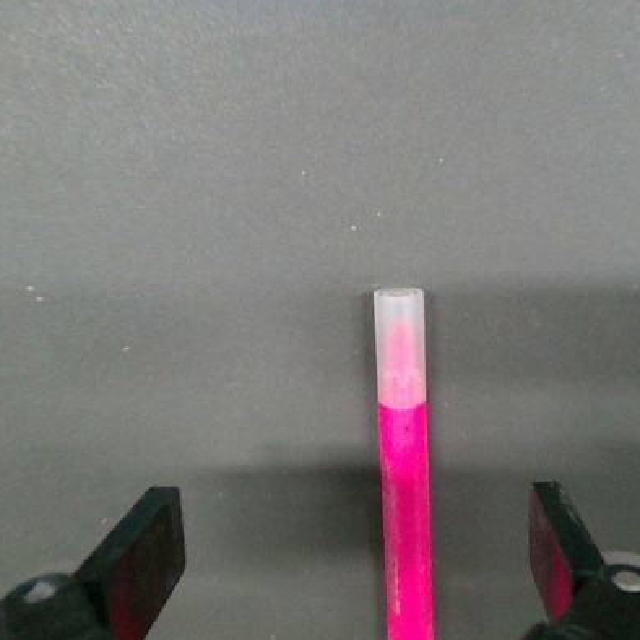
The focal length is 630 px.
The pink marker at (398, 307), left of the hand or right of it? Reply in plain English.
The pink marker at (398, 307) lies to the gripper's right.

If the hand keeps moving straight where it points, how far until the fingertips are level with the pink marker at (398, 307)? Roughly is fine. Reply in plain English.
The along-axis distance from the fingertips to the pink marker at (398, 307) works out to 4 cm.

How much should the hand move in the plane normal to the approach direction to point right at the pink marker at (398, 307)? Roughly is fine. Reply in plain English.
The alignment correction needed for the pink marker at (398, 307) in the end effector's frame is 1 cm to the right and 5 cm up.

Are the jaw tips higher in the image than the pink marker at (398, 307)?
No.

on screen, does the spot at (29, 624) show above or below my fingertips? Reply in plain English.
In the picture, the spot at (29, 624) is below the fingertips.

